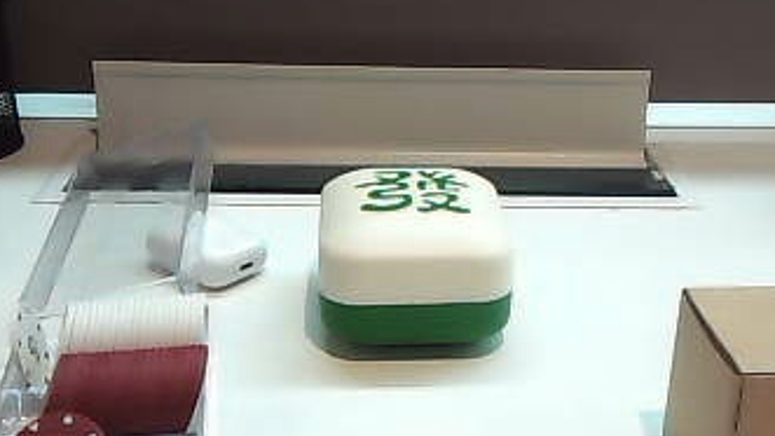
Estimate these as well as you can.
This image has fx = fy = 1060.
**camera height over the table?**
Around 24.5 cm

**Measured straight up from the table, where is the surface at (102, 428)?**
Around 1.9 cm

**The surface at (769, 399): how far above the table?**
Around 5.7 cm

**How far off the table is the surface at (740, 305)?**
Around 6.6 cm

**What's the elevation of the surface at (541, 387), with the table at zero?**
Around 0.0 cm

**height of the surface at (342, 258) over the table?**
Around 4.9 cm

